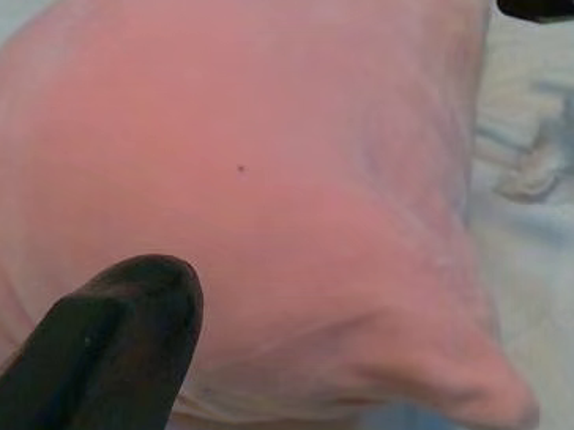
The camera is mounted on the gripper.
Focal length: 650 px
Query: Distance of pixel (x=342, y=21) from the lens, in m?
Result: 0.262
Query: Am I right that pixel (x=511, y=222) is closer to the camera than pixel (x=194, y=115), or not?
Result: no
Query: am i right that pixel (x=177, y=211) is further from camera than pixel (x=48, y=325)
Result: yes
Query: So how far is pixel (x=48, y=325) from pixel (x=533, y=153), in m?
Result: 0.381
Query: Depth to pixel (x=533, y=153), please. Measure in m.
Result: 0.405
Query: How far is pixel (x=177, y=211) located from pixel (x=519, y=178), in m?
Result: 0.256
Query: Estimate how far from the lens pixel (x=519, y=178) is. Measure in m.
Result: 0.388
